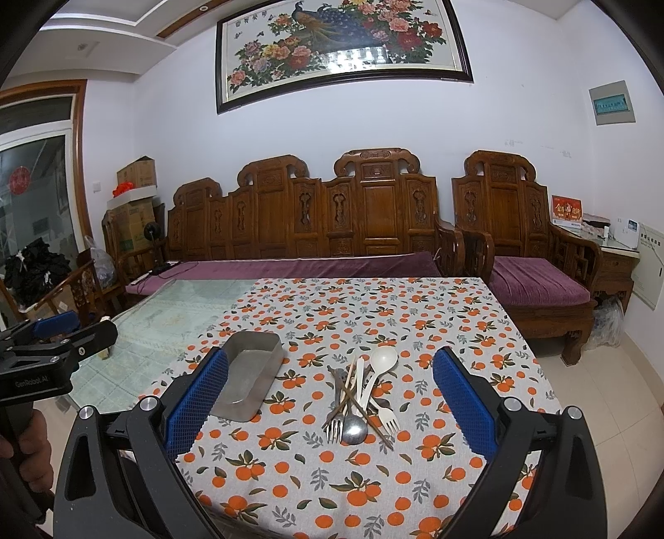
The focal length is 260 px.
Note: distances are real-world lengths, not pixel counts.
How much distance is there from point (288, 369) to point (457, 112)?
164.5 centimetres

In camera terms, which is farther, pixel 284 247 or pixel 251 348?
pixel 284 247

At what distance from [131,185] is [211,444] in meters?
2.260

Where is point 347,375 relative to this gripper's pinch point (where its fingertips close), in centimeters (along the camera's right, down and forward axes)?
(3.1, 14.7, 33.6)

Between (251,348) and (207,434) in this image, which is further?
(251,348)

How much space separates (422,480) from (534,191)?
1.705 metres

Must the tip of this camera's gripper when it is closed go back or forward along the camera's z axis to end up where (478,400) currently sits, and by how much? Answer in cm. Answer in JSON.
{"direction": "back", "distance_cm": 5.7}

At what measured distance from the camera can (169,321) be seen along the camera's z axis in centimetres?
73.5

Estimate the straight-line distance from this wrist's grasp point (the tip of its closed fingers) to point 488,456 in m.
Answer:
0.091

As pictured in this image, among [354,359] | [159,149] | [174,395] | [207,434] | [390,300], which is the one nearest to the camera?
[174,395]

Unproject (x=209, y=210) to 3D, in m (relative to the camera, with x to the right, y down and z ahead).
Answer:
(-0.923, -0.529, 1.757)

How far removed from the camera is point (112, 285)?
4.810 ft

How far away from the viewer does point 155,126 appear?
1652 mm

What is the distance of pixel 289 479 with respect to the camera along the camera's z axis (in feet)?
0.895

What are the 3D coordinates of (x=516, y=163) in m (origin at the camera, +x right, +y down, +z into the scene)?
(1.162, -0.727, 1.160)

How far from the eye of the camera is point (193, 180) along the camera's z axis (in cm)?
176.9

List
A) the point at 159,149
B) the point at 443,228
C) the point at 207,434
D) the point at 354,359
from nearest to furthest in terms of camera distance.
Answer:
the point at 207,434 < the point at 354,359 < the point at 443,228 < the point at 159,149

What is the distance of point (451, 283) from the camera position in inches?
31.56

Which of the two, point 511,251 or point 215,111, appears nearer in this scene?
point 511,251

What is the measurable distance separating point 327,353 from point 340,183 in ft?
3.996

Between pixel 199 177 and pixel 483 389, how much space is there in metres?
2.184

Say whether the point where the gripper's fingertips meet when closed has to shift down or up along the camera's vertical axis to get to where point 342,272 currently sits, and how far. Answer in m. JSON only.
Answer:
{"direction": "up", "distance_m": 0.073}

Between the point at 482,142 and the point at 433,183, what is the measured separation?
0.458 meters

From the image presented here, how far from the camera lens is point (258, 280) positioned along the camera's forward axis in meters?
0.993

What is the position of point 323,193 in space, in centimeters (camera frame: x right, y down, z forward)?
(-4.0, -54.0, 153.5)

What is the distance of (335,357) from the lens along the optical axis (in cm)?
53.0

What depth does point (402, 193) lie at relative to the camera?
141.8cm
